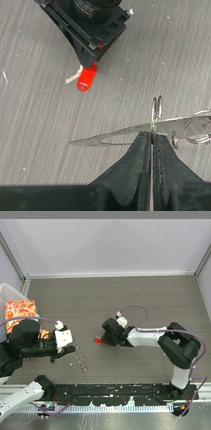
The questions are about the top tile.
Q: What is the distance between the camera and the spot at pixel (97, 55) in inches? Just the number.
A: 15.9
Q: What's the z-distance of the spot at pixel (199, 21) from the camera in inches? Just the number.
A: 17.5
Q: Given 40 inches, is the spot at pixel (126, 128) nearer the camera than that?
A: Yes.
Q: How far does the spot at pixel (193, 136) sit from the spot at pixel (199, 21) in inches? Just the number.
A: 7.2
Q: Depth reading at the spot at pixel (16, 200) in inches? Just the number.
A: 1.4
Q: Quick one: depth of the spot at pixel (151, 97) in inches? Just the number.
A: 17.6
Q: Measure the straight-line distance from the spot at pixel (190, 196) to the spot at pixel (151, 97). Give it in inches. Just the number.
A: 16.5
